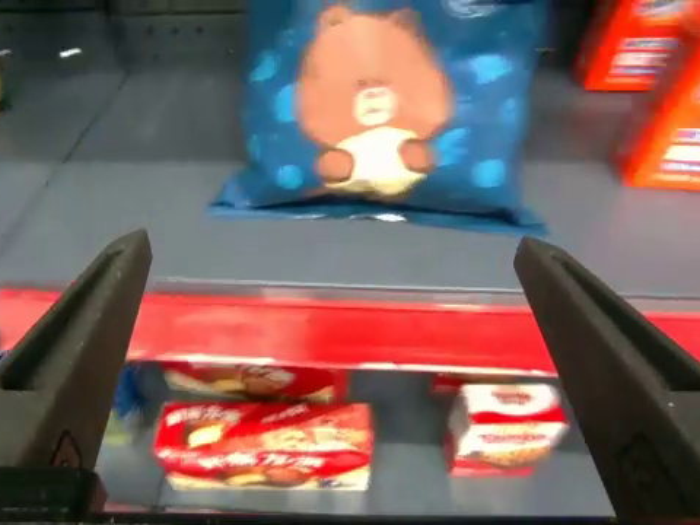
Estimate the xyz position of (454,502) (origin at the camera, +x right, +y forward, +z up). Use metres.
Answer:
(0.121, 0.574, -0.283)

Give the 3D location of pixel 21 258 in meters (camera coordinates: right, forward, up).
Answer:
(-0.205, 0.279, 0.002)

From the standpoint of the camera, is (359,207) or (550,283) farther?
(359,207)

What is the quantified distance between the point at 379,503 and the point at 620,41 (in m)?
0.520

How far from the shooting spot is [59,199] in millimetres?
321

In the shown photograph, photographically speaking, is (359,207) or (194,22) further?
(194,22)

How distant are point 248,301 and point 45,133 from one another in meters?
0.271

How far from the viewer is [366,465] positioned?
53.3 centimetres

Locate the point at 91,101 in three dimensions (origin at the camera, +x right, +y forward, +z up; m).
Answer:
(-0.240, 0.420, 0.150)

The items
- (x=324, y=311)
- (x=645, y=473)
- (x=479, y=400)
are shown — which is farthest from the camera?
(x=479, y=400)

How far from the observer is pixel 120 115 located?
1.315 ft

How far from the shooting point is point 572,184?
1.082 ft

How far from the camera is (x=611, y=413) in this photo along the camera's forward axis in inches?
3.54

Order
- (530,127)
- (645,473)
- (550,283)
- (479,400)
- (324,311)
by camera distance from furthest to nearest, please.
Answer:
(479,400)
(530,127)
(324,311)
(550,283)
(645,473)

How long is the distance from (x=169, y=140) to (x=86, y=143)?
0.071 meters

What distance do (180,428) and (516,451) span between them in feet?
1.225

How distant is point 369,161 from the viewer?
262 mm

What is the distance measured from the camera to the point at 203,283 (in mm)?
265

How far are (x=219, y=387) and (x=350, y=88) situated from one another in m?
0.469

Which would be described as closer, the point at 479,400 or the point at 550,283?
the point at 550,283

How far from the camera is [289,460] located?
0.516 meters

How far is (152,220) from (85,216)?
49 millimetres

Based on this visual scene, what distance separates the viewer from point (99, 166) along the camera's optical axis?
34.8 cm
